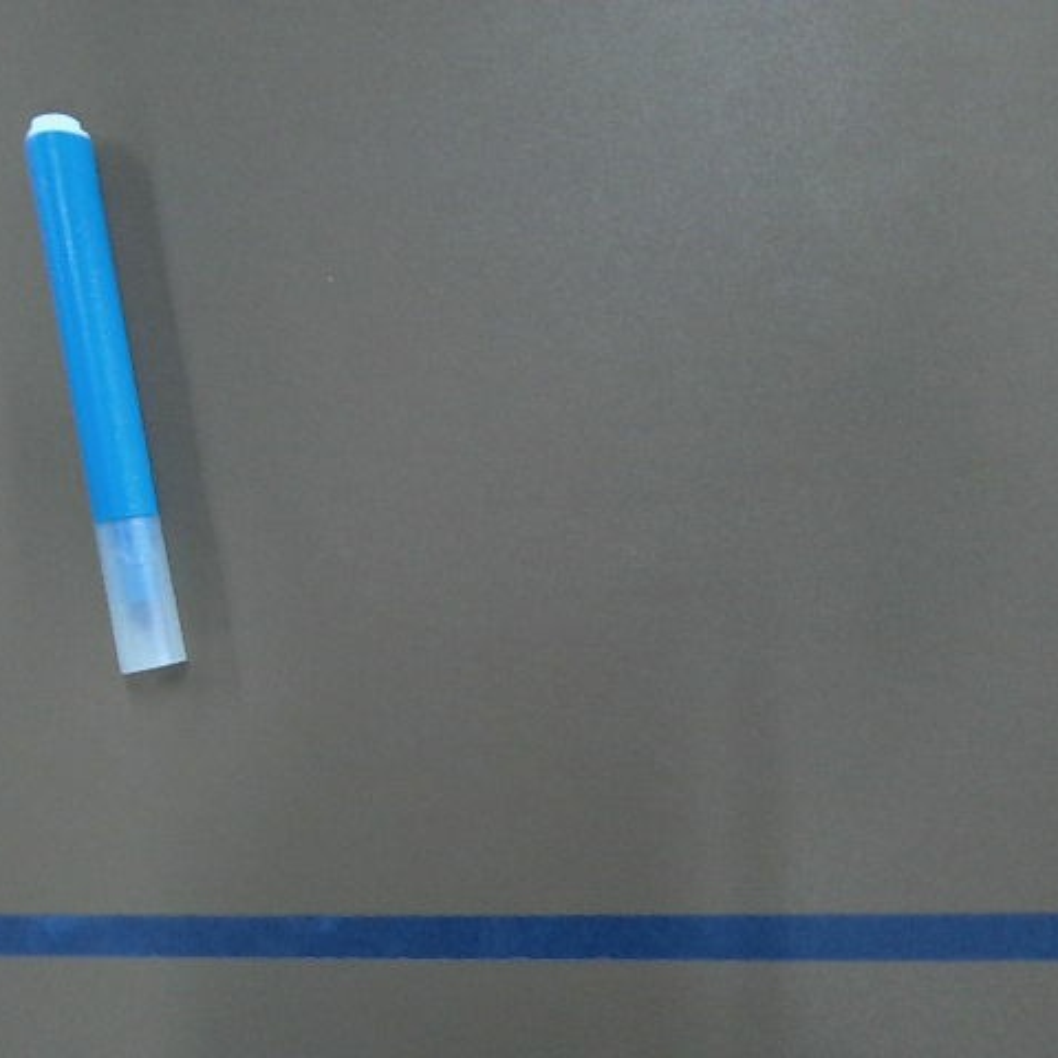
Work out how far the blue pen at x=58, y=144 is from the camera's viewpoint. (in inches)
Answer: Around 9 inches.
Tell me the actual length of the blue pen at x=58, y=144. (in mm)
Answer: Around 130 millimetres long.
